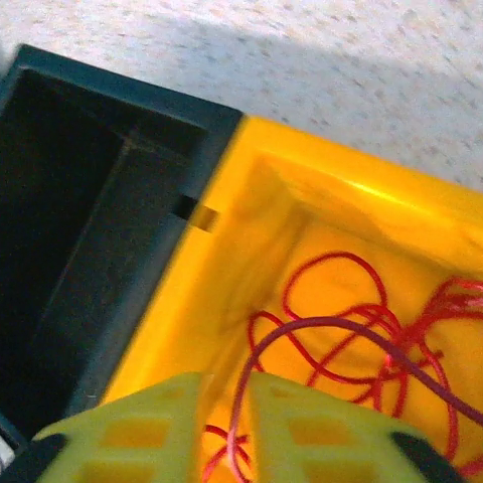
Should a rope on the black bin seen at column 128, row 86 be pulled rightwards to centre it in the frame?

yes

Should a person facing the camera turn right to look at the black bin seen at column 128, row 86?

yes

